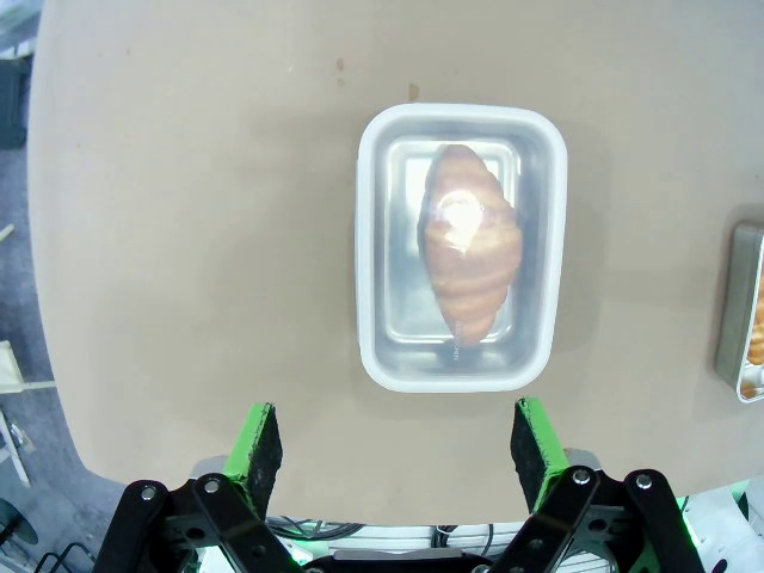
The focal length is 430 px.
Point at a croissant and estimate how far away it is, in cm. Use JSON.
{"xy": [470, 238], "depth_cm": 28.0}
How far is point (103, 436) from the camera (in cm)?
39.2
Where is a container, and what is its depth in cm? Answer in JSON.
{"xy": [412, 352], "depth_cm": 35.1}
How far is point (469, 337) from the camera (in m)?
0.319
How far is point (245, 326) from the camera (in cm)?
34.9
